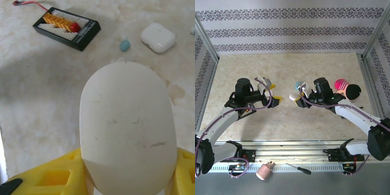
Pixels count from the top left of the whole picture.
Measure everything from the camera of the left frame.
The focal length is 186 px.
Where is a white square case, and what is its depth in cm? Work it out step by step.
Location: (158, 37)
Edges: (150, 47), (165, 28)
Span in pixels = √((165 - 150)² + (47 - 28)²) = 24 px
True span ≈ 4.3 cm
Distance from the camera = focal length · true span / span in pixels = 186 · 4.3 / 24 = 33.3 cm
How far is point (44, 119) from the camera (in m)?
0.30
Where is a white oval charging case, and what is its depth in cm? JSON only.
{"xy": [127, 125], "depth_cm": 7.5}
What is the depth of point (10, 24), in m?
0.46
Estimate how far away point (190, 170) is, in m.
0.07
